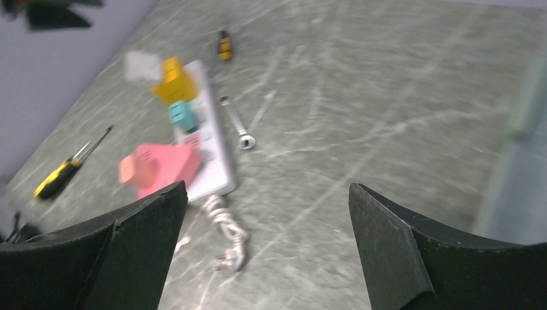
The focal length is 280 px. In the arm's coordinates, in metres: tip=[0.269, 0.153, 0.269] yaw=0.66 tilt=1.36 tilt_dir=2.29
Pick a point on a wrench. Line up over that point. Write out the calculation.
Wrench: at (248, 141)
Going straight down, the gripper lands at: (335, 255)
Gap right in the picture ~ -0.134 m
Gap up in the picture ~ 0.194 m
Picture right, in the arm's axes = (cos(yaw), sin(yaw)) = (cos(0.66), sin(0.66)) = (0.790, 0.613)
Picture up, in the arm's axes = (-sin(yaw), cos(yaw)) = (-0.613, 0.790)
Move = gap right * picture right + gap up * picture up = -0.134 * (0.790, 0.613) + 0.194 * (-0.613, 0.790) = (-0.225, 0.071) m
New position = tip + move = (0.269, 0.153) + (-0.225, 0.071) = (0.044, 0.224) m
Length of the move = sqrt((-0.225)**2 + 0.071**2) = 0.236 m
Lined up already (within 0.02 m)? 0.236 >= 0.02, so no
